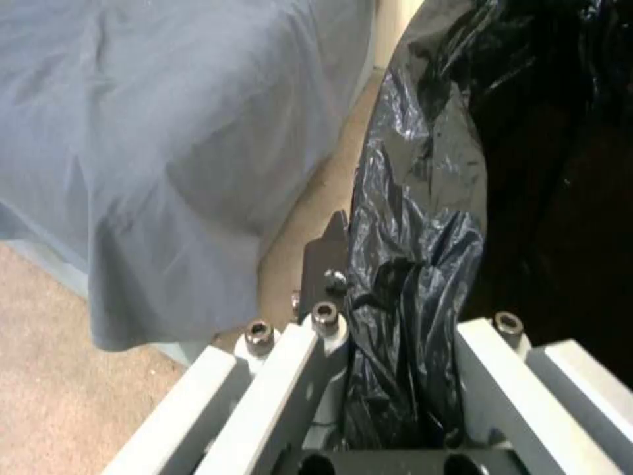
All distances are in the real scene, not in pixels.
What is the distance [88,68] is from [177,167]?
168 millimetres

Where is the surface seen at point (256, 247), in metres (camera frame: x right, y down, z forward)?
(-0.074, 0.003, 0.403)

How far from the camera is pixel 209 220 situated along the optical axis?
1.072ft

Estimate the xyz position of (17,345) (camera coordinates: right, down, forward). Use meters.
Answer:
(-0.490, 0.123, 0.530)

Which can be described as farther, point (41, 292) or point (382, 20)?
point (382, 20)

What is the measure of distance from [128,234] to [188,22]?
0.25 m

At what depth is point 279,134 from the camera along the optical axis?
1.384 feet

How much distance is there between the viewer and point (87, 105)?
0.31 meters

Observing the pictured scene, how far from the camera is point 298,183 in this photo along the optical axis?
498 mm

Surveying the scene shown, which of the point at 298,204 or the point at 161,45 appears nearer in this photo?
the point at 161,45

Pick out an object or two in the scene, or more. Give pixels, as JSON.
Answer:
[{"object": "crinkled black liner", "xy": [422, 218]}]

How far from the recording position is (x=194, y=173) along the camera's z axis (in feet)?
1.00

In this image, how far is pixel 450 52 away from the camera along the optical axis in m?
0.14

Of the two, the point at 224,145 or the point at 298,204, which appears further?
the point at 298,204

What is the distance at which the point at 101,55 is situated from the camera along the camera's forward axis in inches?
14.68

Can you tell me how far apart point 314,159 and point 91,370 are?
0.42 metres

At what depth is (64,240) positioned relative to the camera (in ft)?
1.03

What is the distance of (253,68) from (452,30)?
281mm
